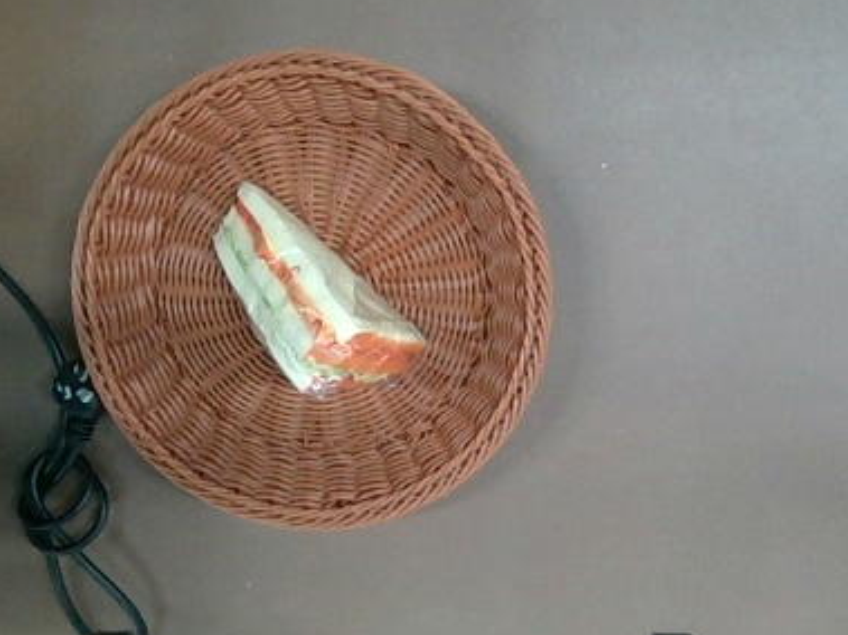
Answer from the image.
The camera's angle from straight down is 9 degrees.
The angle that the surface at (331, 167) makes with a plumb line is 84 degrees.
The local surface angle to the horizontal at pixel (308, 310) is 43 degrees.
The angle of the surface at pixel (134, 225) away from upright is 30 degrees.
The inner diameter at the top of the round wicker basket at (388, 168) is 27.3 cm.
